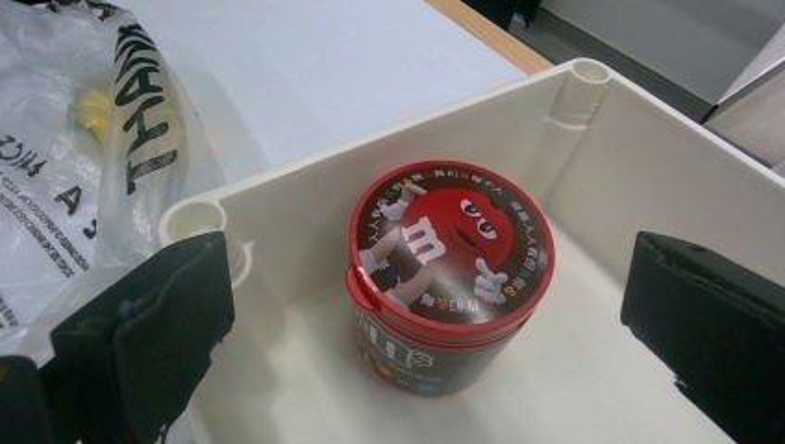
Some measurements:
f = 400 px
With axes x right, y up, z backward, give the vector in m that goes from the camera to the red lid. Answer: (0.018, -0.006, -0.121)
